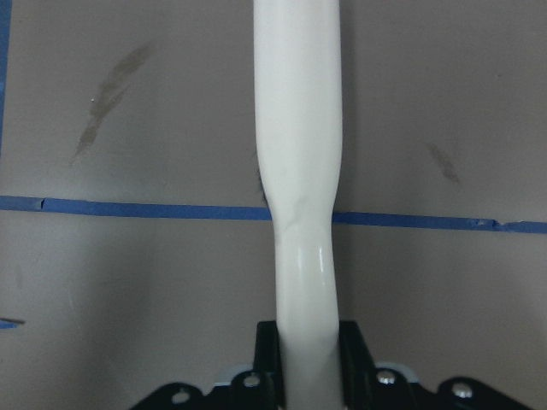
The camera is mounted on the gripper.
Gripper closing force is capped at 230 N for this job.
distance the point at (x=141, y=68) and the point at (x=71, y=86)
(Unit: m) Just the number.
Answer: 0.052
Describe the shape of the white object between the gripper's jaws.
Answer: long and rounded, narrowing toward the gripper
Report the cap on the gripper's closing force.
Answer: 230 N
Am I right that the point at (x=114, y=90) is closer to the camera than the spot at pixel (x=300, y=129), or not?
Answer: no
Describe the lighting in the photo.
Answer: The lighting is dim and fairly soft, with faint shadows on the surface.
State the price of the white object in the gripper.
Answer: can't tell from the photo
distance from the point at (x=218, y=195) to the spot at pixel (x=300, y=129), in m? Just the number.
Answer: 0.150
